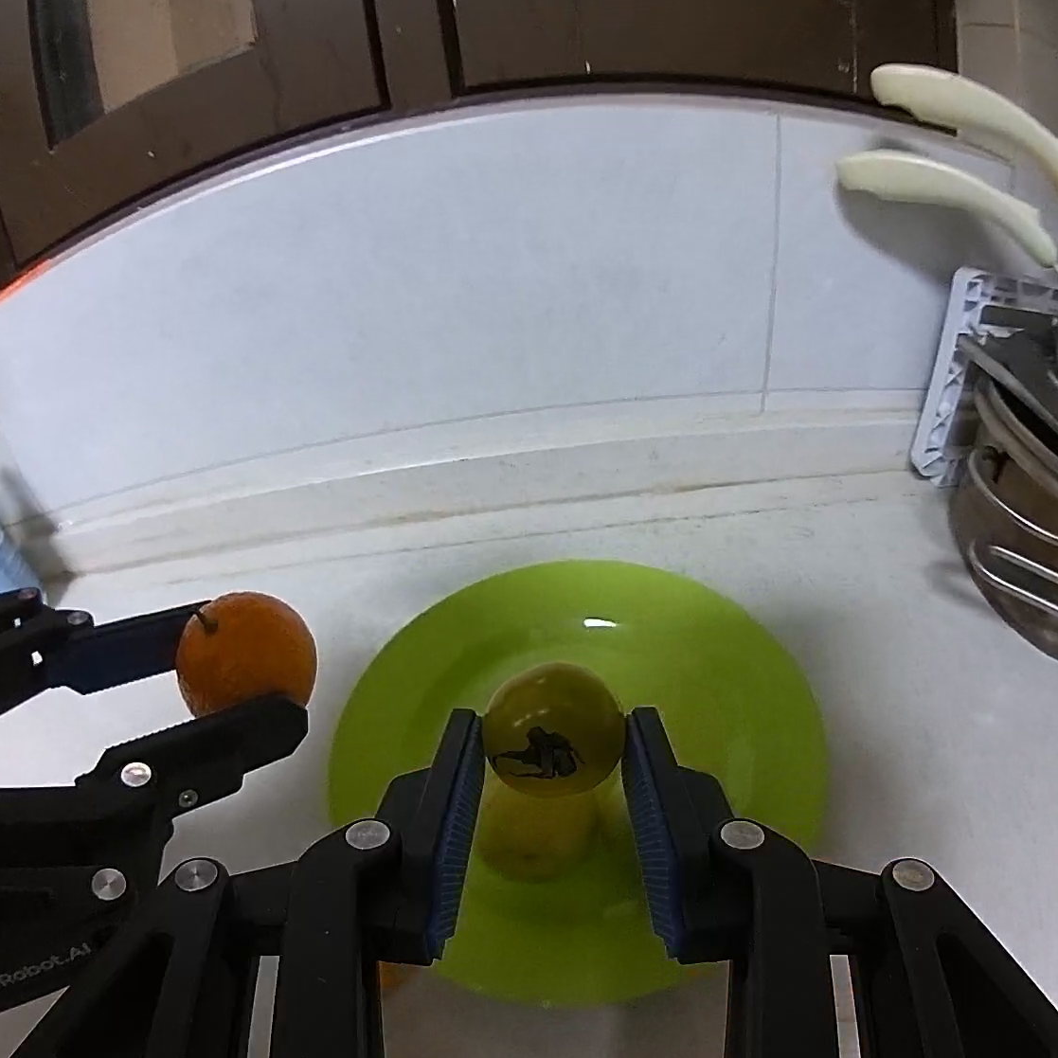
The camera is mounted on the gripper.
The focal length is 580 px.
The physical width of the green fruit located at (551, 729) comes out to 2.8cm.
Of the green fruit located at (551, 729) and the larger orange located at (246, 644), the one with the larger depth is the larger orange.
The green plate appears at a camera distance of 28.4cm.
